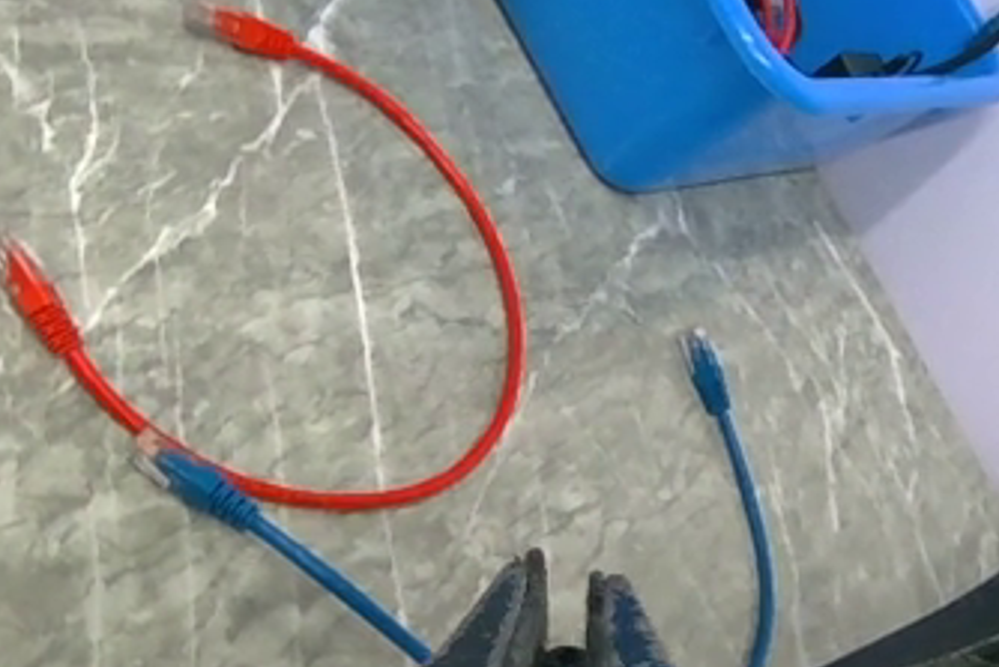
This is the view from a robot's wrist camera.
Input: Would it be wrong to say the gripper is to the right of the red plug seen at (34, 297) in the wrist camera image?
Output: no
Input: Is the gripper's left side, from the camera's view, the side facing the red plug?
Output: yes
